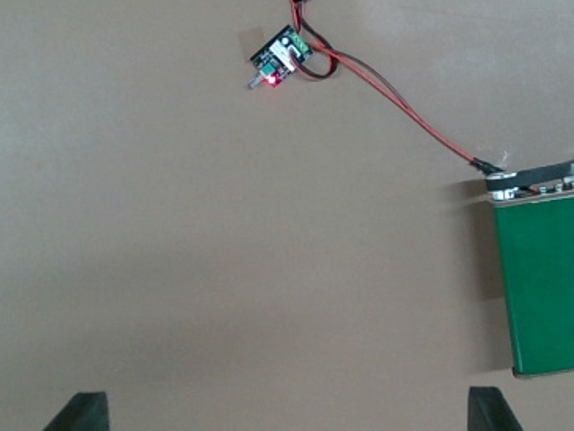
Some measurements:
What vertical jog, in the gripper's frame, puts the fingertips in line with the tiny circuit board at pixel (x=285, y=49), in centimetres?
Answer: up by 14.1 centimetres
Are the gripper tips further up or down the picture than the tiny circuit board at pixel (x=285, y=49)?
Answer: down
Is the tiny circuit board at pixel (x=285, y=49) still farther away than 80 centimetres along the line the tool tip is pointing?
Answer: nope
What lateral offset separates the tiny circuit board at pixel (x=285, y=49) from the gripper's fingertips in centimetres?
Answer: left by 3.2 centimetres
